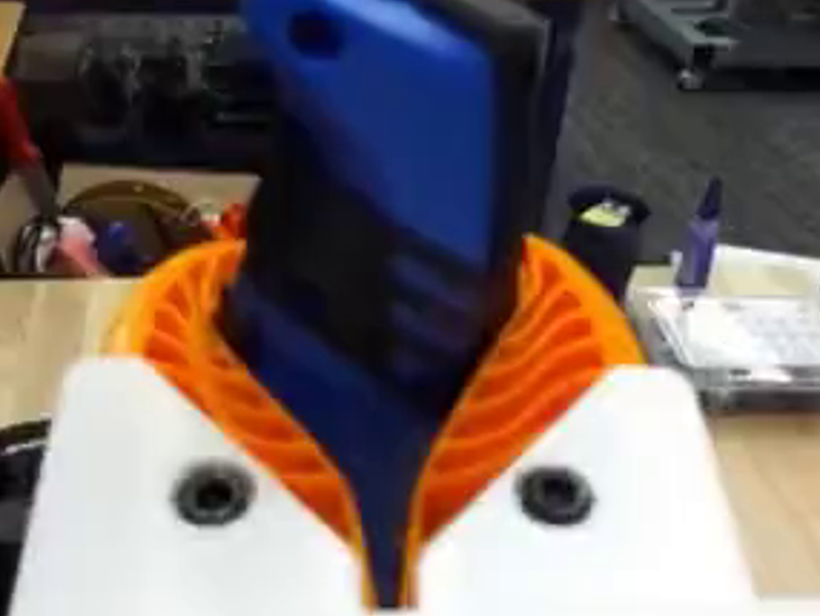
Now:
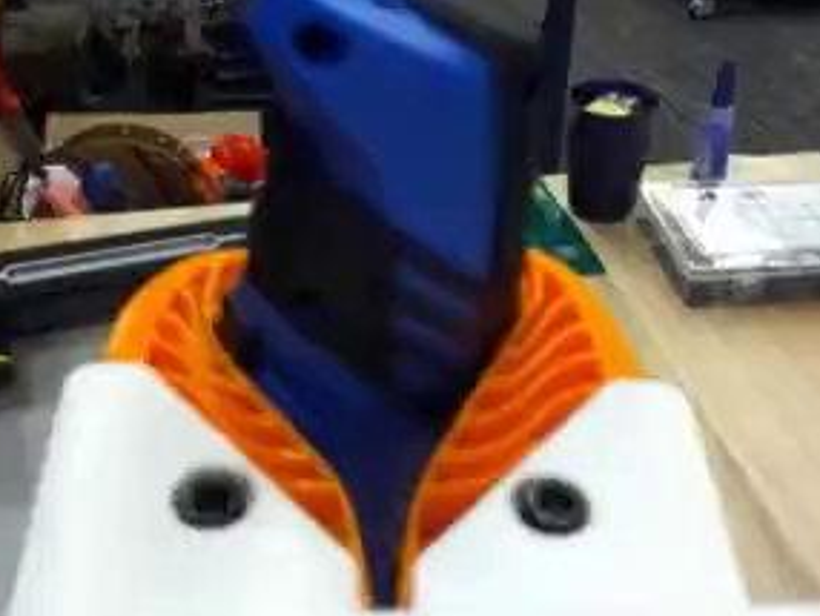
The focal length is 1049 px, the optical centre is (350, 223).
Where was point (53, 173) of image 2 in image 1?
[67, 226]
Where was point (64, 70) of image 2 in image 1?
[66, 99]
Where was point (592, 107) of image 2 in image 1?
[587, 215]
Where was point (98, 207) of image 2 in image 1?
[111, 267]
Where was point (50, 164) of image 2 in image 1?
[65, 217]
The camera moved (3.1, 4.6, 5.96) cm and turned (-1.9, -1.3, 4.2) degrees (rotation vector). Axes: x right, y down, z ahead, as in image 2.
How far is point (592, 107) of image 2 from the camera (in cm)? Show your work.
Match in image 1: (587, 215)
Lens distortion: small
Corrected for the turn = (587, 215) rotated by (1.9, 1.3, -4.2) degrees = (610, 162)
Parallax in y = 162 - 107 = 55 px
Pixels from centre = 162 - 223 = -61 px
Depth = (focal length · move down - pixels from centre · move ahead) / parallax = (1049 · 4.6 - (-61) · 5.96) / 55 = (4825.4 - (-363.56)) / 55 = 5188.96 / 55 = 94.3 cm
